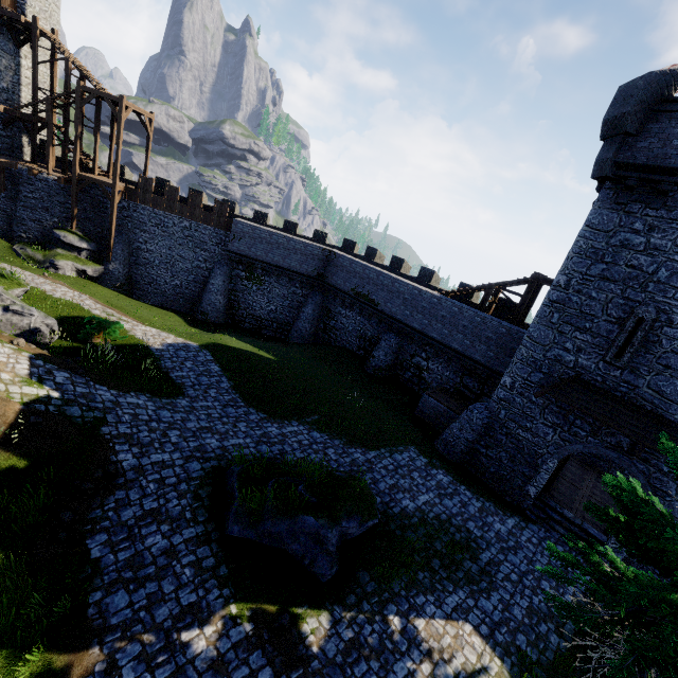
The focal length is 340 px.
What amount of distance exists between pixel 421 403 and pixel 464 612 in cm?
1134

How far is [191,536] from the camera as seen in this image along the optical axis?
921 cm

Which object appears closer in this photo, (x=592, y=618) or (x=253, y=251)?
(x=592, y=618)

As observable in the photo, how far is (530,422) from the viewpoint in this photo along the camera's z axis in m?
15.2

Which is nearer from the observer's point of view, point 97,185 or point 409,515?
point 409,515

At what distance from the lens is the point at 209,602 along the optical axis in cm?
802

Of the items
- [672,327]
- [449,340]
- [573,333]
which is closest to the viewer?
[672,327]

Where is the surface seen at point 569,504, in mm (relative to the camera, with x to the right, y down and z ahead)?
(10732, 7722, 15789)

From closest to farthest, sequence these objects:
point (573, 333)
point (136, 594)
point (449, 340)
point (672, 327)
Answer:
point (136, 594) → point (672, 327) → point (573, 333) → point (449, 340)

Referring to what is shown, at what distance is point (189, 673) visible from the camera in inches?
269

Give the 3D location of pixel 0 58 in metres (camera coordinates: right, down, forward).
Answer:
(-24.77, -20.51, 24.81)

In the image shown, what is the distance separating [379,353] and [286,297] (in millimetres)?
10480

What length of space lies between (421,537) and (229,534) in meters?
6.81

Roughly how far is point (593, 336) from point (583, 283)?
7.14 feet

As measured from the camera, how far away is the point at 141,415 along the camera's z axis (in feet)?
39.2

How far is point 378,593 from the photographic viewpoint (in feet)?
31.4

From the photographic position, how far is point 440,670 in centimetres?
825

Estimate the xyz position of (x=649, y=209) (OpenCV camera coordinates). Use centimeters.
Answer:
(1129, -471, 1230)

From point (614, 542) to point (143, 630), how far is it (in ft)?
53.0

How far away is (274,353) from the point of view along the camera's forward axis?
862 inches

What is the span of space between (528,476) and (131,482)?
51.3 ft

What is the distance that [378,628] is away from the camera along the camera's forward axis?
8.66 m

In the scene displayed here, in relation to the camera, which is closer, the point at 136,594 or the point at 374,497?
the point at 136,594
